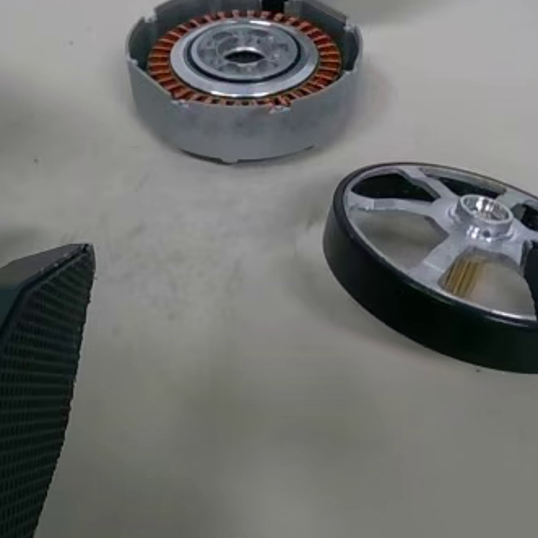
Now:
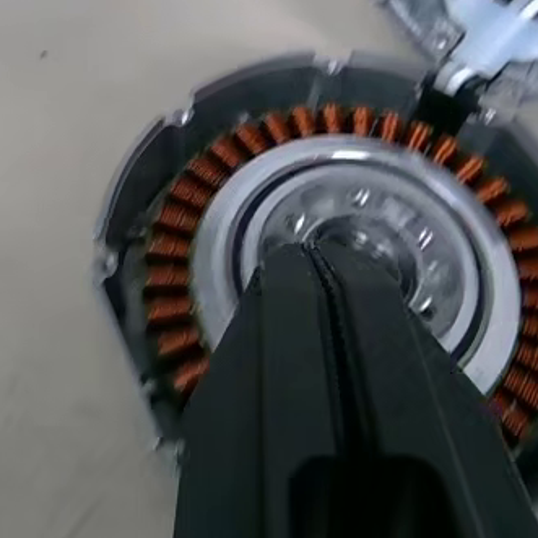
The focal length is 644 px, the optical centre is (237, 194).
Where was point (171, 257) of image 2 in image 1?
[161, 65]
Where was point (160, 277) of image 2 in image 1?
[158, 71]
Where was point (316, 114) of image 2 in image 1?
[214, 16]
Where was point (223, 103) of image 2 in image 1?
[170, 17]
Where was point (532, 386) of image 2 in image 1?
[327, 74]
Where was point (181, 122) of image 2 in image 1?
[152, 21]
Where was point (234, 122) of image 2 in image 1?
[177, 21]
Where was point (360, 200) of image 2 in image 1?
[240, 35]
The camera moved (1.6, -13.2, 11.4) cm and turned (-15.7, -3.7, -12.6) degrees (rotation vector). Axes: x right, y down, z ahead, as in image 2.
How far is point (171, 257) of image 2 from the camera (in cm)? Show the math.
In image 1: (161, 65)
Lens distortion: small
Corrected for the turn = (161, 65) rotated by (15.7, 3.7, 12.6) degrees = (251, -143)
Parallax in y = -143 - 257 = -400 px
Pixels from centre = -143 - 194 = -337 px
Depth = (focal length * move down - pixels from centre * move ahead) / parallax = (644 * (-13.2) - (-337) * 11.4) / (-400) = (-8500.8 - (-3841.8)) / (-400) = -4659 / (-400) = 11.6 cm
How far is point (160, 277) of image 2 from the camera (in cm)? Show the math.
In image 1: (158, 71)
Lens distortion: small
Corrected for the turn = (158, 71) rotated by (15.7, 3.7, 12.6) degrees = (246, -136)
Parallax in y = -136 - 277 = -413 px
Pixels from centre = -136 - 194 = -330 px
Depth = (focal length * move down - pixels from centre * move ahead) / parallax = (644 * (-13.2) - (-330) * 11.4) / (-413) = (-8500.8 - (-3762)) / (-413) = -4738.8 / (-413) = 11.5 cm
